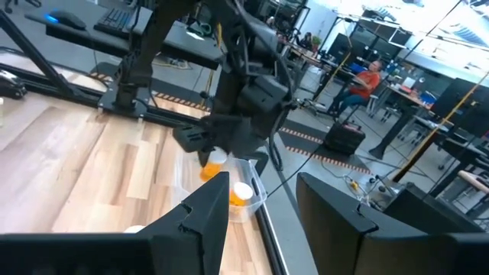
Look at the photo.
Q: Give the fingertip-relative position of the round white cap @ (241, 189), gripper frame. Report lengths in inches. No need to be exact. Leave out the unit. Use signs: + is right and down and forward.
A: -1, 10, 15
